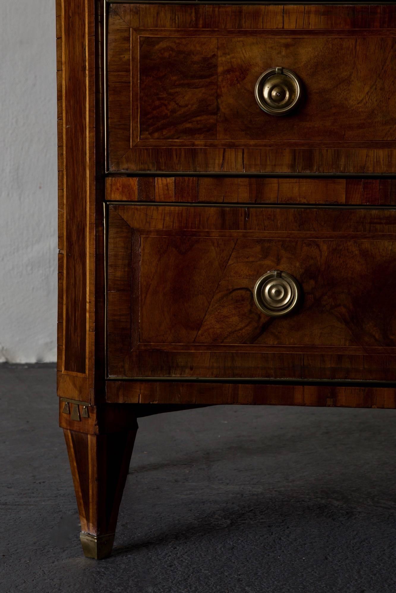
Query: Say the depth of the brass ring at column 277, row 90. Report lengths in centimetres.
Result: 106.7 cm
Query: I'm checking: pixel column 107, row 134 further than 200 cm from the camera?
Result: no
Query: How far is pixel column 297, row 88 from where the picture was taken, in centimetres?
Result: 106.6 cm
Query: From the camera, how far is pixel column 84, row 301, in centimetres?
Result: 111.8 cm
Query: Checking: how far is pixel column 84, row 301 from the brass ring at column 277, row 90, in centimetres?
Result: 31.4 cm
Query: what is distance of pixel column 228, row 333 to the camera
Report lengths in centimetres.
Result: 109.3 cm
